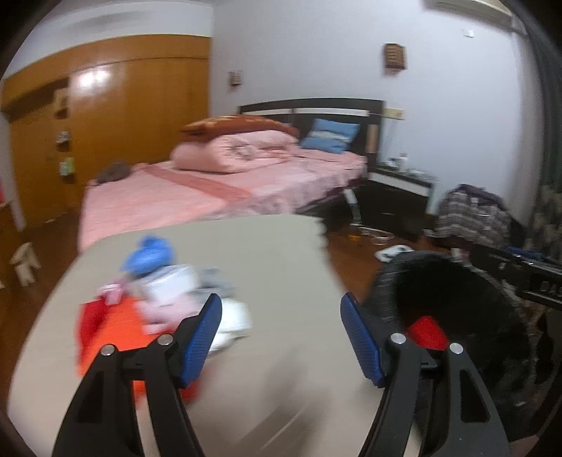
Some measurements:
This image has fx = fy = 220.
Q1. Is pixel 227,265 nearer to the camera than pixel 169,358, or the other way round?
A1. pixel 169,358

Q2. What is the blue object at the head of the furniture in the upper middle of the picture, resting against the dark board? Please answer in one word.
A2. Pillow

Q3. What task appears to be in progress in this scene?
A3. The robot appears to be moving clothes between a pile and a container.

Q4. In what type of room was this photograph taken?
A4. A bedroom

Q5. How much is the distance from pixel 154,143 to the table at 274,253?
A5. approx. 315.8 centimeters

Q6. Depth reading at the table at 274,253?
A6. approx. 38.6 centimeters

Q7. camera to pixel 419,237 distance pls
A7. approx. 132.6 centimeters

